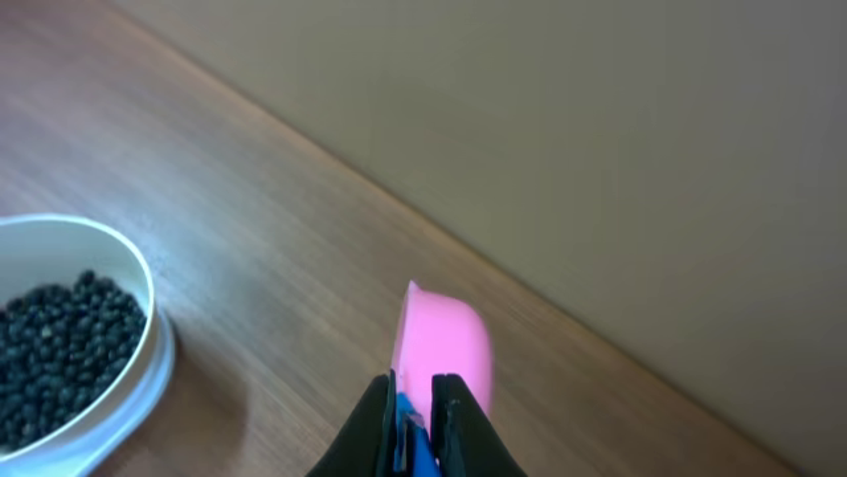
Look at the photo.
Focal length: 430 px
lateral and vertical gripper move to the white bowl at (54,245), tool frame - 11 in left / 3 in down.
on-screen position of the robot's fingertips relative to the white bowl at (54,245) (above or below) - Below.
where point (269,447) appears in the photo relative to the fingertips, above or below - Below.
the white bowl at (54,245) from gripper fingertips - 14 in.
